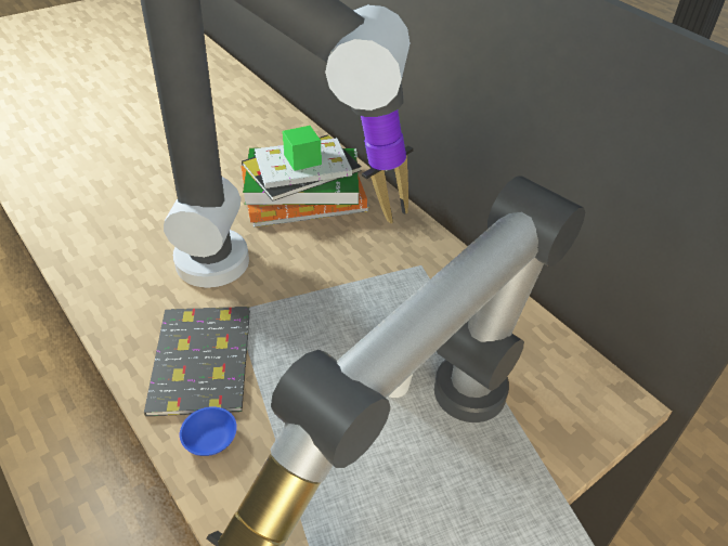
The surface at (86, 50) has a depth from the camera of 181 cm.
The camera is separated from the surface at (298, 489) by 68 cm.
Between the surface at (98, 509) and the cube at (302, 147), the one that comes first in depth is the cube at (302, 147).
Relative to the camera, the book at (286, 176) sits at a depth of 128 cm.
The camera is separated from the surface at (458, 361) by 93 cm.
